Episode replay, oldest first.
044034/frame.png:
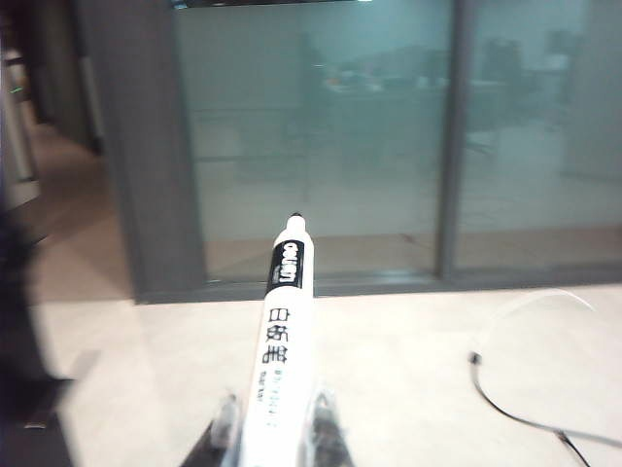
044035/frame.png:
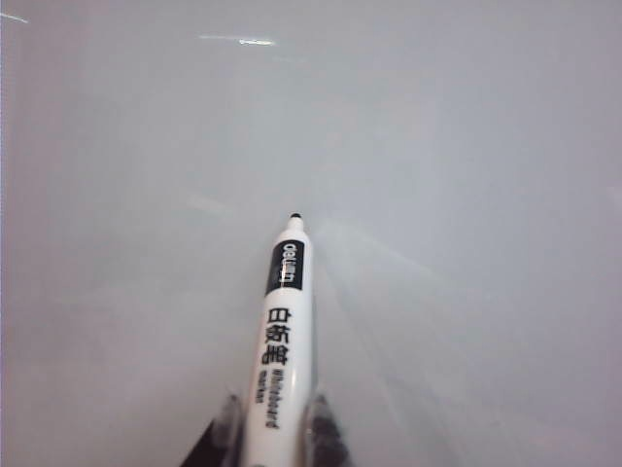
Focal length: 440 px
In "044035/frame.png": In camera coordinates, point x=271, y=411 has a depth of 0.09m.
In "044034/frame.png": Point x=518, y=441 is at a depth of 1.25m.
